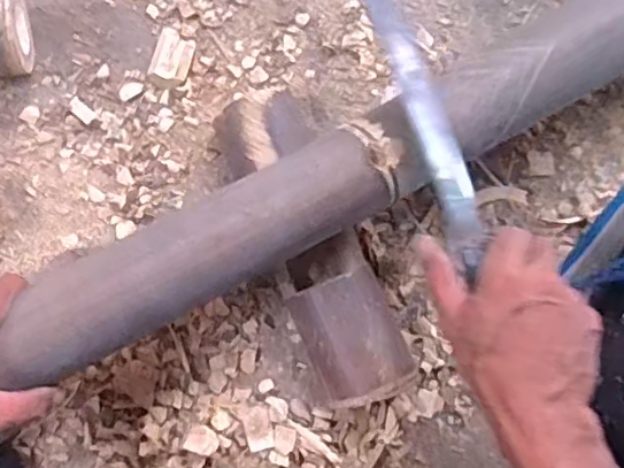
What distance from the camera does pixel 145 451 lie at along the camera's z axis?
21.57 inches

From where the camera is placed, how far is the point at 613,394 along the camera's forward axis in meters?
0.532

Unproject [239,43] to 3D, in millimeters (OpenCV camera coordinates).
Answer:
(-73, -189, 633)

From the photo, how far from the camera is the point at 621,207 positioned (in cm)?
57.1

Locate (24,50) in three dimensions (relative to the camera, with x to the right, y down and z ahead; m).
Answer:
(-0.266, -0.171, 0.571)

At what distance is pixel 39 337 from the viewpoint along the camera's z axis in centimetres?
43.0

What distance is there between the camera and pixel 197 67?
0.624 meters

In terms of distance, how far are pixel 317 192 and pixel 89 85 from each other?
11.00 inches

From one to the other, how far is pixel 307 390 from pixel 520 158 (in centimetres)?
29.4

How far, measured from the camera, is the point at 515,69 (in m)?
0.519

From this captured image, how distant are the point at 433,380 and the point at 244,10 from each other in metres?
0.395

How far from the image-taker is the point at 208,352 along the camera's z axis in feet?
1.905

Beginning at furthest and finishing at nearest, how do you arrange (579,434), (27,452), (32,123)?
(32,123) > (27,452) > (579,434)

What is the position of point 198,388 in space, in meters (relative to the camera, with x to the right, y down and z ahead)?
(-0.102, 0.136, 0.570)

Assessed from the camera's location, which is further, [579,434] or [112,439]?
[112,439]

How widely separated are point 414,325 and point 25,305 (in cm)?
33.9

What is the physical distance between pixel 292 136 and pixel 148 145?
14.4cm

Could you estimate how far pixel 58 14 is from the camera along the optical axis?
61.8 cm

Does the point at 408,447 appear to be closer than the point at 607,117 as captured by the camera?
Yes

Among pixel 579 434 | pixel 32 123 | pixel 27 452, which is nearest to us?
pixel 579 434

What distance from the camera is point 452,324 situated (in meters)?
0.458

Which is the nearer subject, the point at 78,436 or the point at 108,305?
the point at 108,305

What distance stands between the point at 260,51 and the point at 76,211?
0.237 meters
